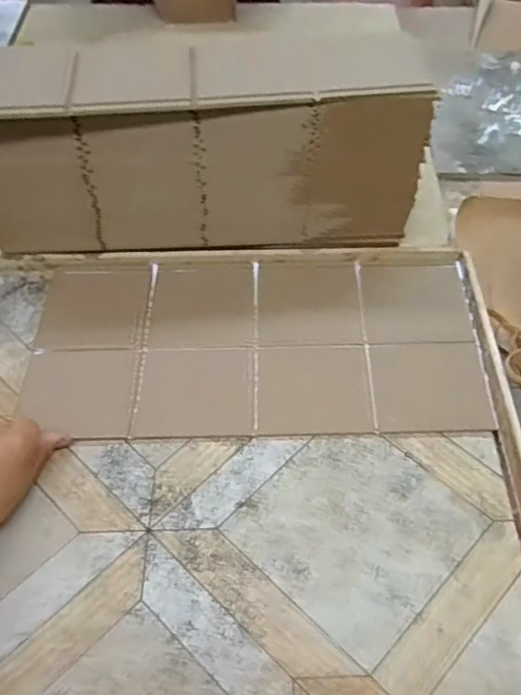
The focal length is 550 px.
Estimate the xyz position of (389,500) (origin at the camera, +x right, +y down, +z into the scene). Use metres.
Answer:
(0.109, 0.129, 0.443)

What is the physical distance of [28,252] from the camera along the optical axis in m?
0.632

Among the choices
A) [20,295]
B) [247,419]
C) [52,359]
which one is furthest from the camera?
[20,295]

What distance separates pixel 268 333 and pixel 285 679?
320 mm

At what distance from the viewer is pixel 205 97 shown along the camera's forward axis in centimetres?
53.5

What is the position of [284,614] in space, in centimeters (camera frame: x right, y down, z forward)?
(1.8, 20.2, 39.0)

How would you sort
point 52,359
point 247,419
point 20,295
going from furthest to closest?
1. point 20,295
2. point 52,359
3. point 247,419

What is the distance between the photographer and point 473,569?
400mm

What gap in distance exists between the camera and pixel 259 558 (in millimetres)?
418

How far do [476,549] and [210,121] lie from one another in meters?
0.447

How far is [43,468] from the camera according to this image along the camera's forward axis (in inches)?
18.62

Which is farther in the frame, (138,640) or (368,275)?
(368,275)

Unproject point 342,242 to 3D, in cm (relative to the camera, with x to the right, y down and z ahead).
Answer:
(9.2, -11.2, 62.6)

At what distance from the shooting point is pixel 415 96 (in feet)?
1.733

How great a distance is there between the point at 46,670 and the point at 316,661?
19.4 cm

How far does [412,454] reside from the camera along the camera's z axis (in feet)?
1.533

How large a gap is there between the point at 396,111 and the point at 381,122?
1.6cm

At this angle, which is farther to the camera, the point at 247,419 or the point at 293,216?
the point at 293,216

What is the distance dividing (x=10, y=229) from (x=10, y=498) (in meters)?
0.310

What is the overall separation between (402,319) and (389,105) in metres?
0.197

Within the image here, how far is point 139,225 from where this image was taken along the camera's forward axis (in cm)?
61.5

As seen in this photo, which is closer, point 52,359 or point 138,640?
point 138,640

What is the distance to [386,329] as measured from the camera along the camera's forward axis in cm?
56.3
